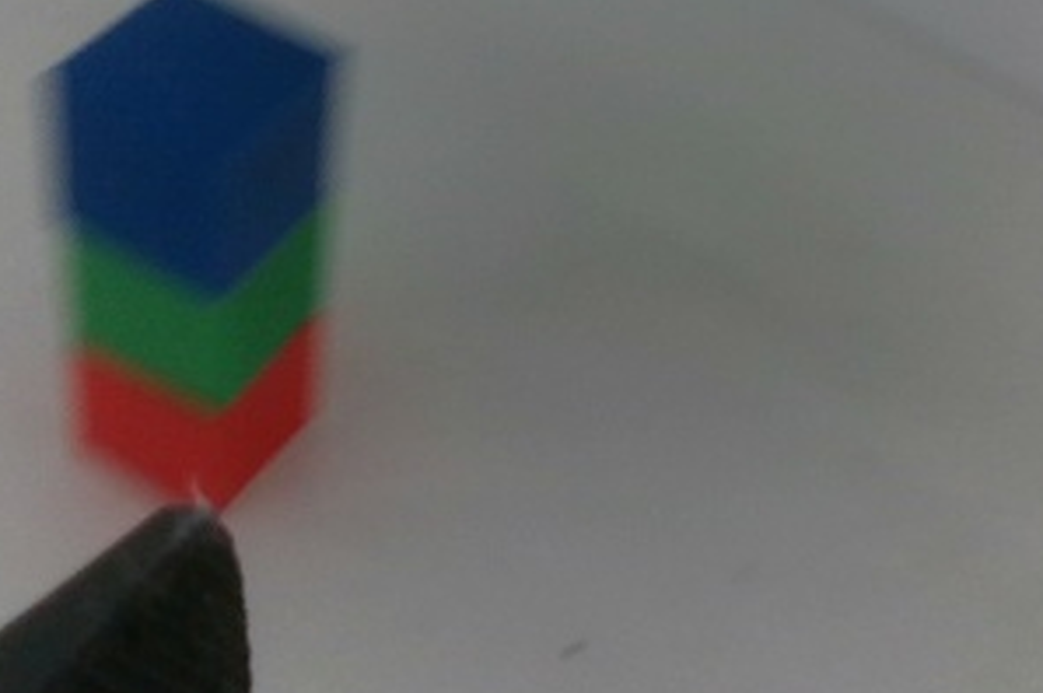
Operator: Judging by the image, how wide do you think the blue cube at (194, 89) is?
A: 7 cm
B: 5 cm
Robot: A
